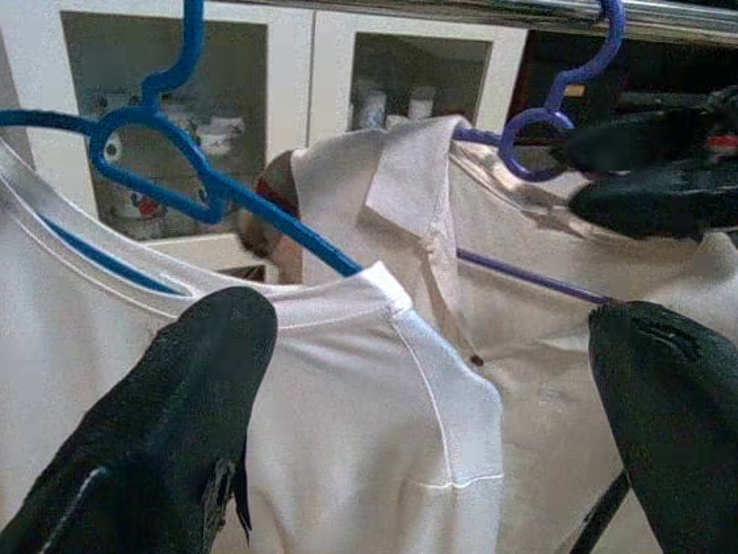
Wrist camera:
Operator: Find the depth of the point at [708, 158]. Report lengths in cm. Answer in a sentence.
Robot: The point at [708, 158] appears at a camera distance of 23.6 cm.
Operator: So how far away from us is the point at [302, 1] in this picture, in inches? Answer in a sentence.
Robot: The point at [302, 1] lies at roughly 8.5 in from the camera.
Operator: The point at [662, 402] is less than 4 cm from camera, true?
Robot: No.
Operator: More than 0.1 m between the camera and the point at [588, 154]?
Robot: Yes.
